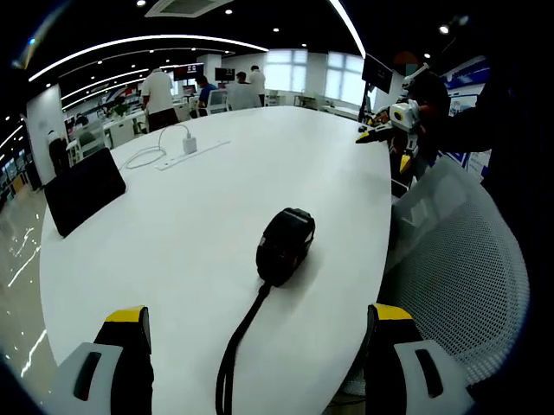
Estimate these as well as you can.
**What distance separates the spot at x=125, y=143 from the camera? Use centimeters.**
69.5

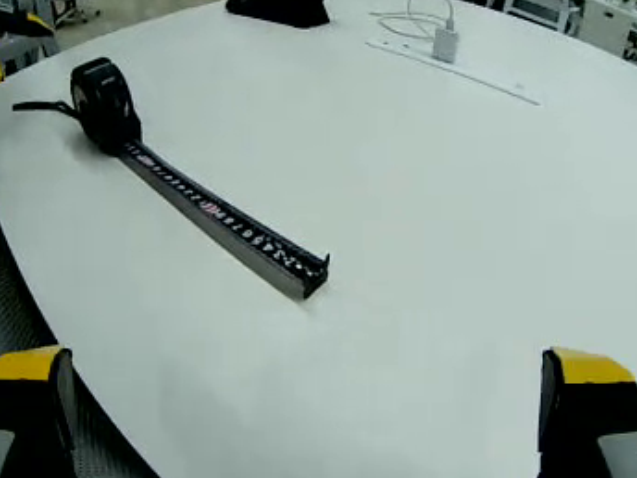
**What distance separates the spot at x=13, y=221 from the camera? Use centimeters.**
27.8

